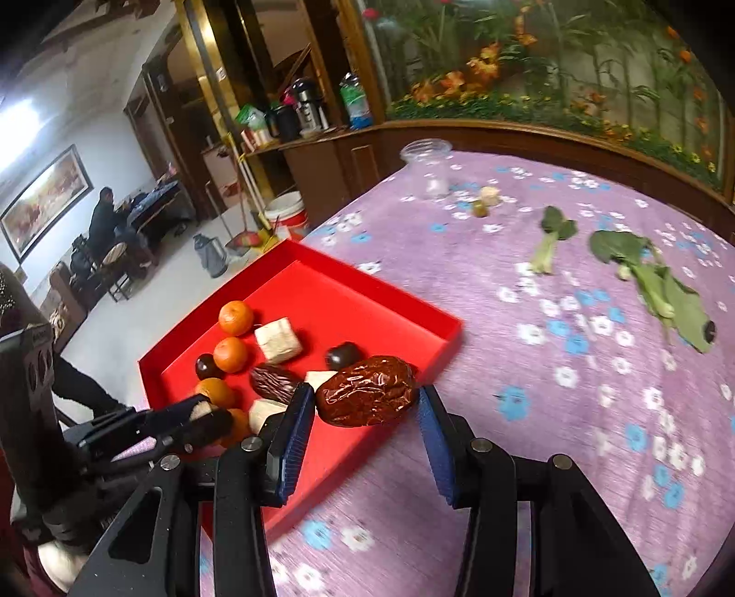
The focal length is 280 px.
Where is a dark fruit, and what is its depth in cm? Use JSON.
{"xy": [343, 355], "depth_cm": 21.2}
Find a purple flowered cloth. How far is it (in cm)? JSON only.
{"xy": [585, 376], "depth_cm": 16.7}
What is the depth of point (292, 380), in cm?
19.9
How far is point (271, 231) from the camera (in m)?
1.997
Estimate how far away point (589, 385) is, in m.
0.161
